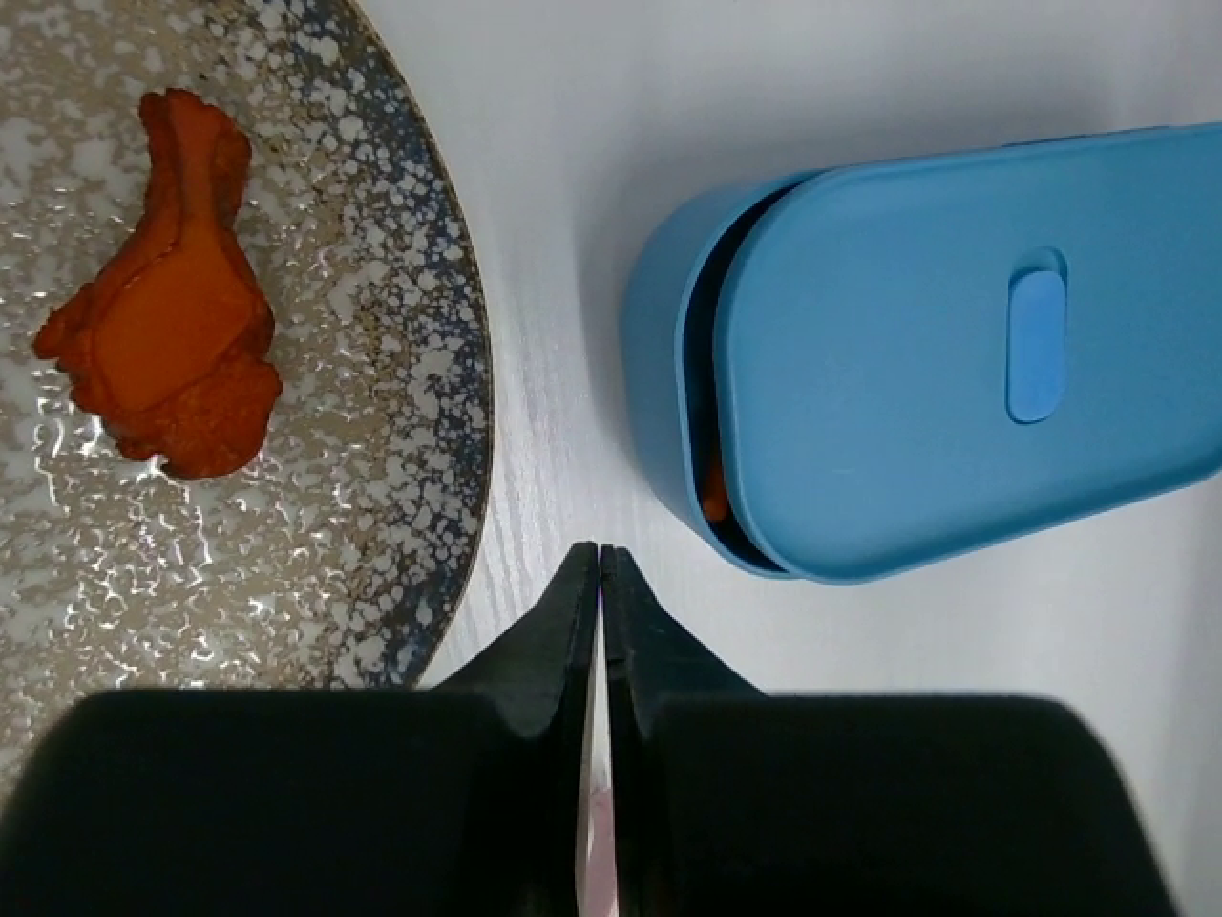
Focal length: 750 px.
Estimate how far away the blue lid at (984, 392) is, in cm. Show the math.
Actual size ≈ 10.4 cm
Edge pixels: (955, 156), (1003, 537)
Size in pixels = √((1003 − 955)² + (537 − 156)²) = 384 px
Distance from the camera = focal length × actual size ÷ size in pixels = 750 × 10.4 ÷ 384 = 20.3 cm
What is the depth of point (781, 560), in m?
0.18
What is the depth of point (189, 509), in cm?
17.0
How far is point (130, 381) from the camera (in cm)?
13.3
